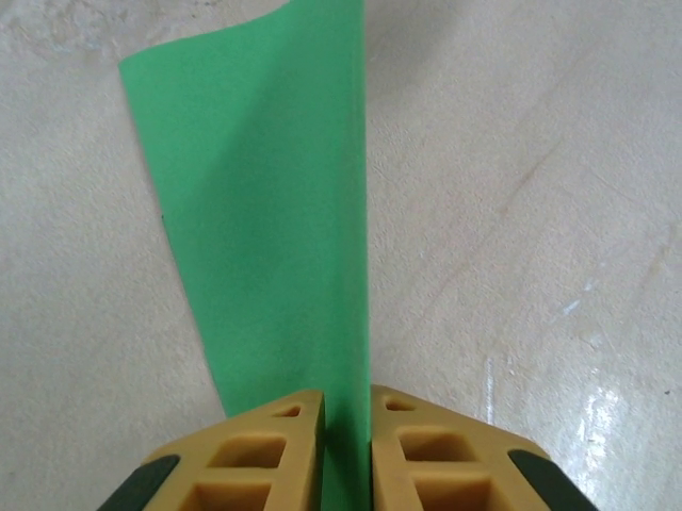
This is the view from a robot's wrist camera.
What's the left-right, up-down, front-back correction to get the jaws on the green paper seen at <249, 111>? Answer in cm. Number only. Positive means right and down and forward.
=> [-3.0, -5.4, +7.2]
